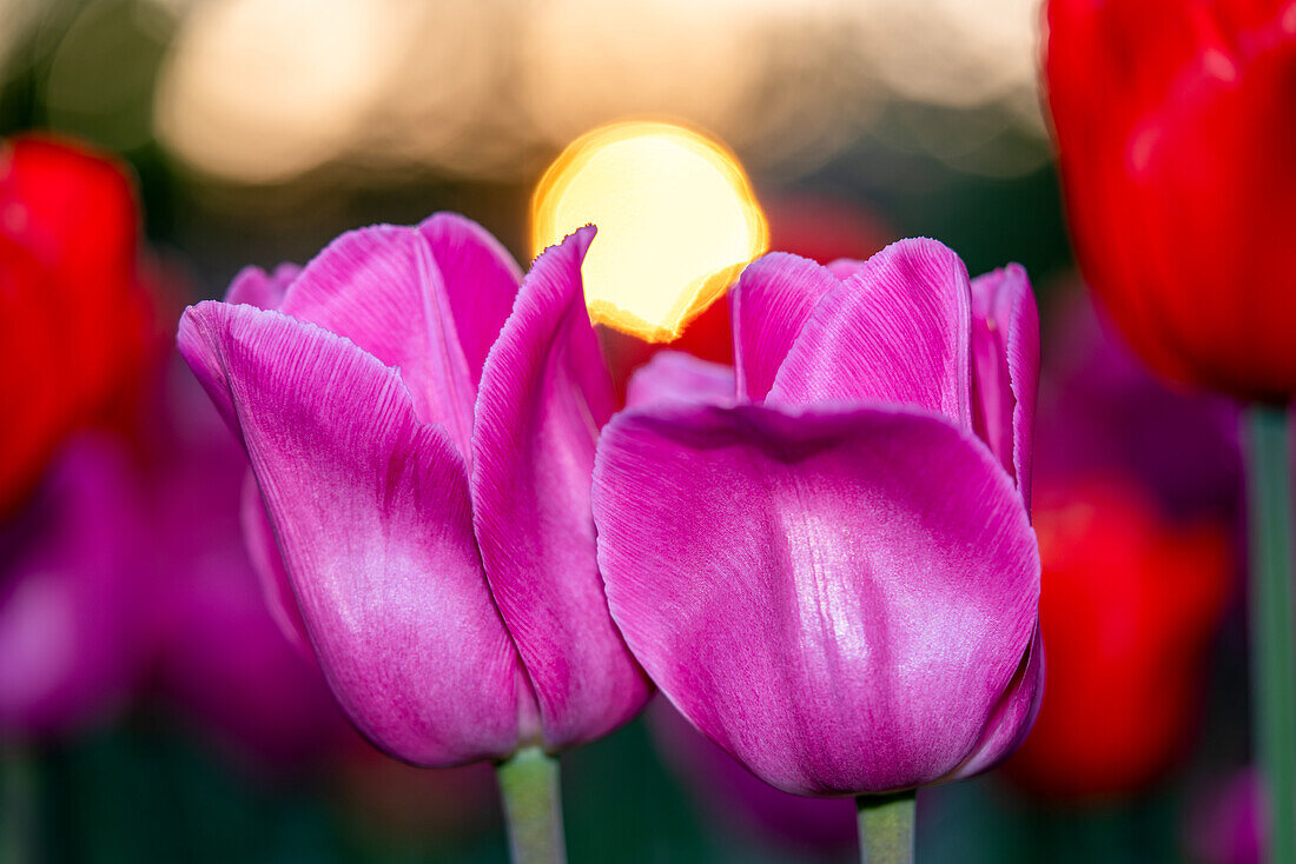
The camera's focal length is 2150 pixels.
### Please work out how wide the magenta tulip flower at [839, 524] is.
49 millimeters

### Please tell me how long the red tulip at [1119, 637] is.
55 millimeters

